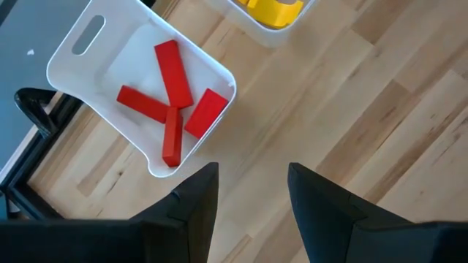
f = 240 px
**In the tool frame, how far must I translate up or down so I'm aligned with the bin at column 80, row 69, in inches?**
up: 1.2 inches

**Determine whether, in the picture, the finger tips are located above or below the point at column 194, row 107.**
below

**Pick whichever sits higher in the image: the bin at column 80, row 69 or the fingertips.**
the bin at column 80, row 69

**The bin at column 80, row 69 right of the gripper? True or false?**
false

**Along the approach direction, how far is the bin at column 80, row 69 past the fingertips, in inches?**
about 8.5 inches

